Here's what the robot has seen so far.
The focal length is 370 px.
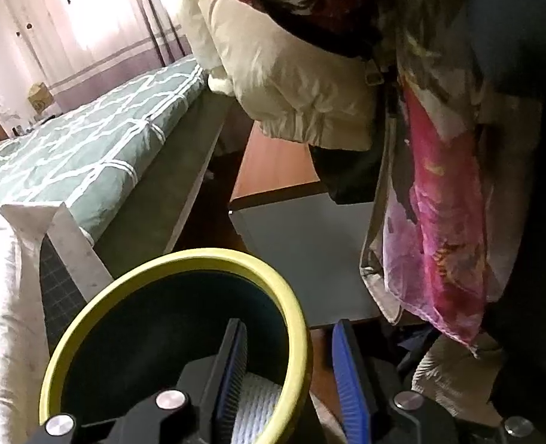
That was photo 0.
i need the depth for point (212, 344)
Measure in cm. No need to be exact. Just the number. 36
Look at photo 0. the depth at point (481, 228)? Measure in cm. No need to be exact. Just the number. 13
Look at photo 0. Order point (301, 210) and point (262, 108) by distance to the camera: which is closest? point (262, 108)
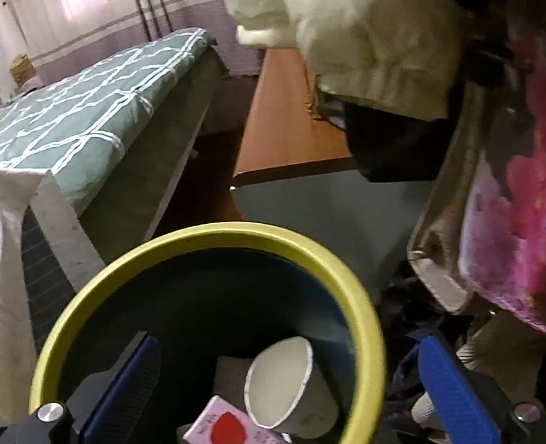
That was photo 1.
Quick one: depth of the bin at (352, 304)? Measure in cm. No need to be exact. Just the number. 20
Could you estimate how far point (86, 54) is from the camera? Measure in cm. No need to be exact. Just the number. 265
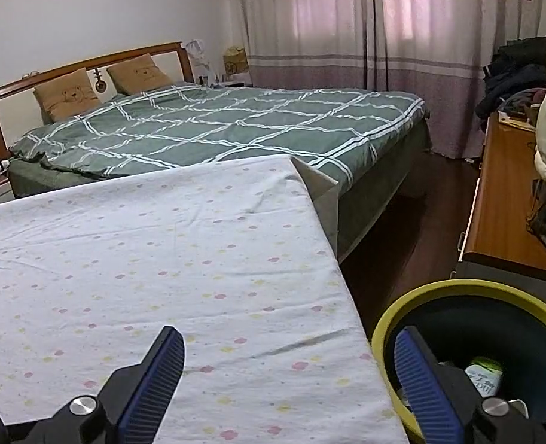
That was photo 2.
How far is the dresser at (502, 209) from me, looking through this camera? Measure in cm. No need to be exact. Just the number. 79
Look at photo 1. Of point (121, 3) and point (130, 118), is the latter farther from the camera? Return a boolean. false
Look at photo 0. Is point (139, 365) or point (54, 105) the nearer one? point (139, 365)
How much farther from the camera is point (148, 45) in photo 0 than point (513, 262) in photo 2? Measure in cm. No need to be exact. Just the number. 207
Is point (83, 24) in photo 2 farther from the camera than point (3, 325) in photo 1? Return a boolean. true
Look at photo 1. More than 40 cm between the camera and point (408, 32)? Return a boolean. false
